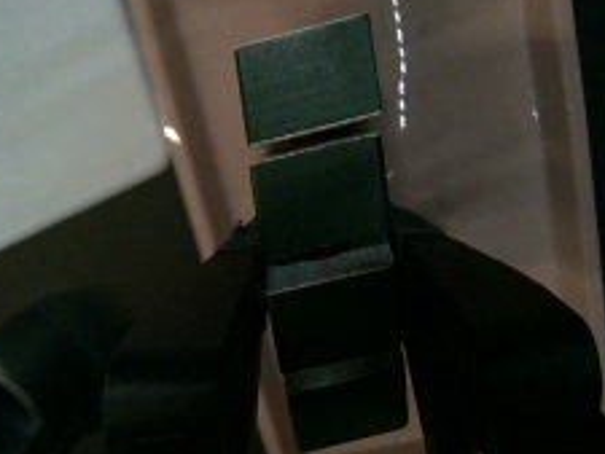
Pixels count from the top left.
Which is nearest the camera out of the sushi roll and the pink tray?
the sushi roll

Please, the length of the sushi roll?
3.2 centimeters

